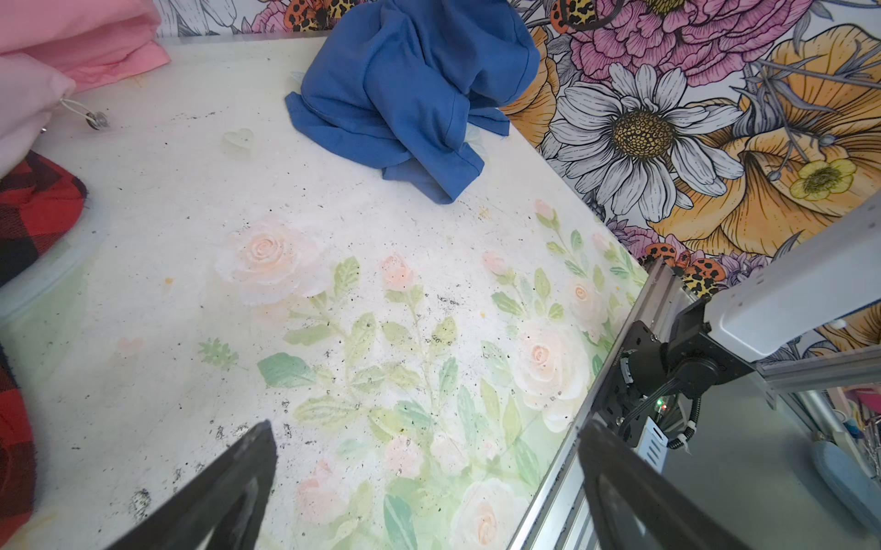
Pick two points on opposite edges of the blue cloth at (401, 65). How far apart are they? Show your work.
True size ~ 35.0 cm
Opposite edges: (339, 22), (502, 134)
Size in pixels = sqrt((502 - 339)**2 + (134 - 22)**2) = 198 px
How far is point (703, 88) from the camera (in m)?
0.519
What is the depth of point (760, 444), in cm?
51.7
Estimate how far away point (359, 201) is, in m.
0.429
